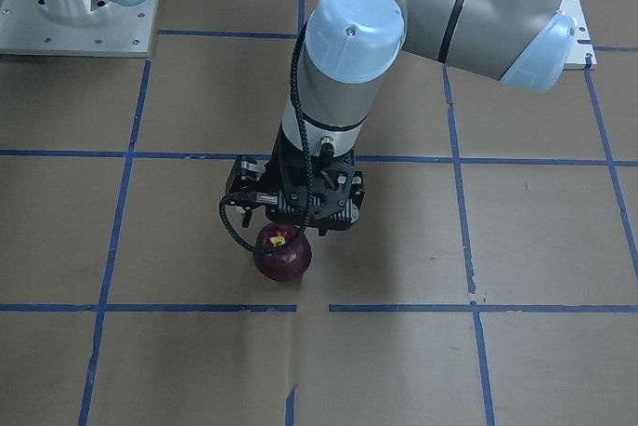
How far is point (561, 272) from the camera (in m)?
0.899
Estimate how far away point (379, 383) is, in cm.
80.5
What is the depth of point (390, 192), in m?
0.949
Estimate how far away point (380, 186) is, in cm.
95.1
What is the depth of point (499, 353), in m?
0.834
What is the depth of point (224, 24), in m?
1.093
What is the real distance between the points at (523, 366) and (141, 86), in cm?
71.1
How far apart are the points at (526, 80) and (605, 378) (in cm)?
43.8
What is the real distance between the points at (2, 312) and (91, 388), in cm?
16.1
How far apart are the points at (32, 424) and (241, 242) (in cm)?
33.1
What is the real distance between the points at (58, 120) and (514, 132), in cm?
70.2
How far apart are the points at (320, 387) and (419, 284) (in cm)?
19.2
